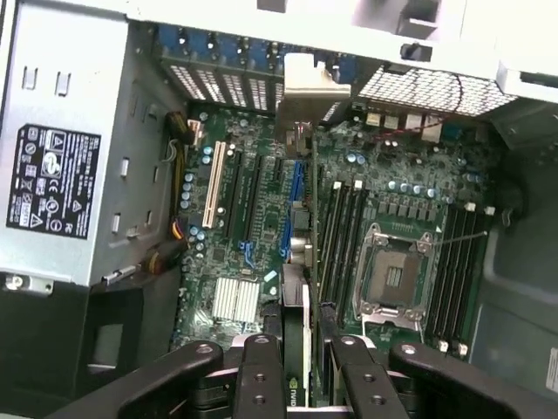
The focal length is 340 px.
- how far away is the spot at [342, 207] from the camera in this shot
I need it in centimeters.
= 35.1
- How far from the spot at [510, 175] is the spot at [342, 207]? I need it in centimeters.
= 17.0
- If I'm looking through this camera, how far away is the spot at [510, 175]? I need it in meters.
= 0.339
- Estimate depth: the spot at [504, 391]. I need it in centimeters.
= 8.0
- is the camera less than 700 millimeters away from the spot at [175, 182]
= Yes
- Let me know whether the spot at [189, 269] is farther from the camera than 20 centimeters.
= Yes
